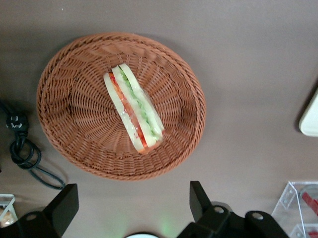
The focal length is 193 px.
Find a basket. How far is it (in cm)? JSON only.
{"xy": [59, 99], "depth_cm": 34.8}
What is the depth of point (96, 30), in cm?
31.8
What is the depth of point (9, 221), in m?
0.493
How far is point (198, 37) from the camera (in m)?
0.329
